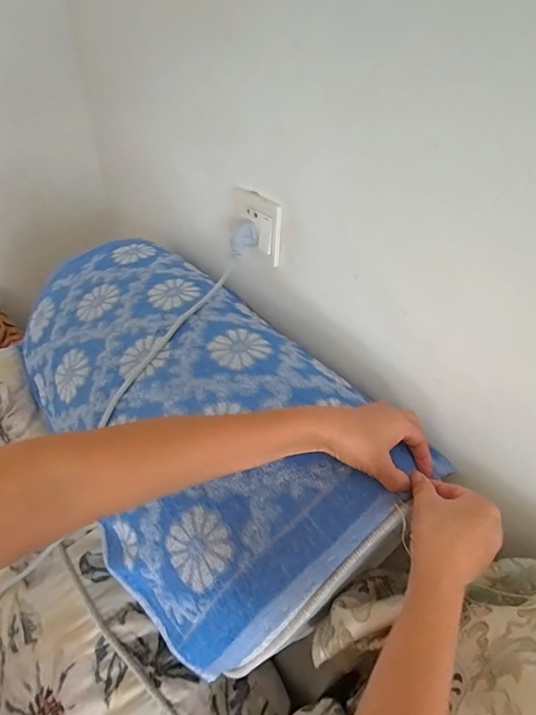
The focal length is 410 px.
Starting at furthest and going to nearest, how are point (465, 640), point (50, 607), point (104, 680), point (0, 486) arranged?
point (50, 607) → point (104, 680) → point (465, 640) → point (0, 486)

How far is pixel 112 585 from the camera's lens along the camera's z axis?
0.58 meters

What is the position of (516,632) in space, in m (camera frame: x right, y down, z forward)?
(0.195, 0.215, 0.324)

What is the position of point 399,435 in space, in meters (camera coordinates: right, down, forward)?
(0.128, 0.075, 0.404)

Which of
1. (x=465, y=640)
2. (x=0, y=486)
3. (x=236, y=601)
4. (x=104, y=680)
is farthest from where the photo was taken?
(x=104, y=680)

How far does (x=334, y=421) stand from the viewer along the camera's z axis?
37.2cm

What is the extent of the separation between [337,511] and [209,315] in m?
0.32

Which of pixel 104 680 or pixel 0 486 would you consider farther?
pixel 104 680

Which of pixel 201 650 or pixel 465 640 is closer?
pixel 465 640

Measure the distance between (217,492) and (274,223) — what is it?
0.34 meters

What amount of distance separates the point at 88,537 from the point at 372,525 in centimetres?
46.0

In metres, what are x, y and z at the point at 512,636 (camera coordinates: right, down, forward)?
(0.191, 0.218, 0.324)

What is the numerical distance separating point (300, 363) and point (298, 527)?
20.3 centimetres

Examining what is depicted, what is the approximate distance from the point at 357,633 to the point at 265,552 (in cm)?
12.0

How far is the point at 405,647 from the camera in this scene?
10.73 inches

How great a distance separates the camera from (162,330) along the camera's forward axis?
0.56 meters

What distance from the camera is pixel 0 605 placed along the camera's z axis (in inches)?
24.41

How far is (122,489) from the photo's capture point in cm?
30.9

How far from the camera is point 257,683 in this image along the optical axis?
509mm

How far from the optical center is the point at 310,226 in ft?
1.78

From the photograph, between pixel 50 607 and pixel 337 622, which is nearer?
pixel 337 622

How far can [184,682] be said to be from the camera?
0.50 meters

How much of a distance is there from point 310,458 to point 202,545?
0.452 ft
